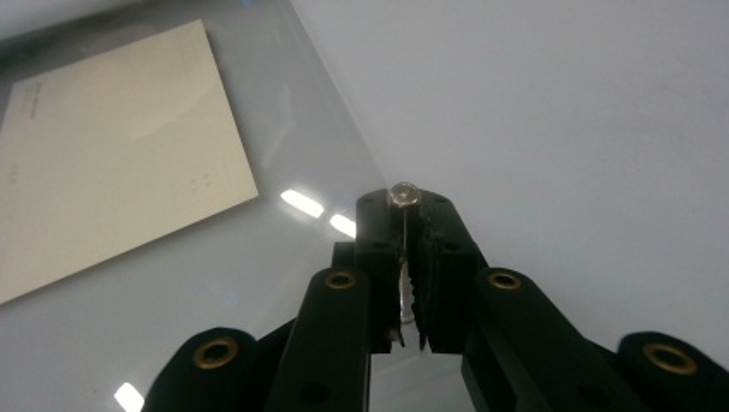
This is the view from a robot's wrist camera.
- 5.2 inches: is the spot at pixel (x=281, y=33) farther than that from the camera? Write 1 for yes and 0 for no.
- 1
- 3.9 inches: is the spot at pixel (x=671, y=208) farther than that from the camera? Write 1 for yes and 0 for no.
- 1
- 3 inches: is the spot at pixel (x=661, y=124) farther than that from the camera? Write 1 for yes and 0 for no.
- 1
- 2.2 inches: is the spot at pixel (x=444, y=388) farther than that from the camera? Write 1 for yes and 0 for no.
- 1
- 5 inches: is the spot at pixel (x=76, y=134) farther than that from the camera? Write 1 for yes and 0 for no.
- 1
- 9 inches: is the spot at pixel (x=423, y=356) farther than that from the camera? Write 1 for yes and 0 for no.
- 0
